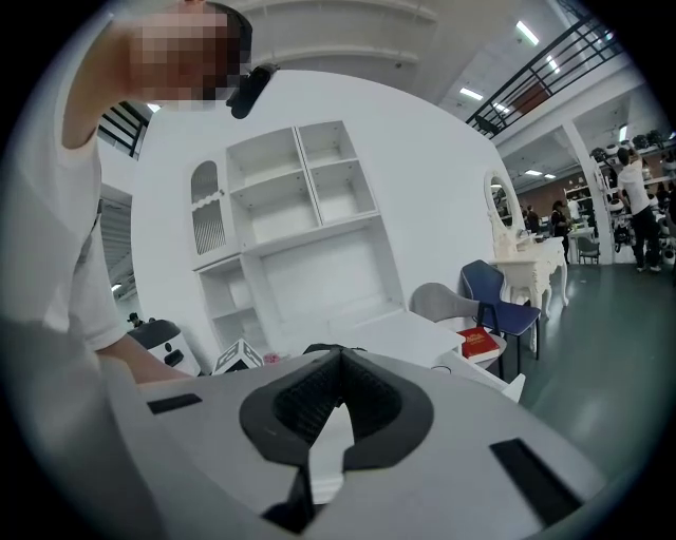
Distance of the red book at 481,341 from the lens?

Looks like 63.5 centimeters.

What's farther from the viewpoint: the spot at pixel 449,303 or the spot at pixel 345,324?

Farther: the spot at pixel 449,303

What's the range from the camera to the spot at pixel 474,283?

Somewhere near 98.1 centimeters.

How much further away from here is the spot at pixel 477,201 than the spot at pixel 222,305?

The gap is 30.8 centimeters.

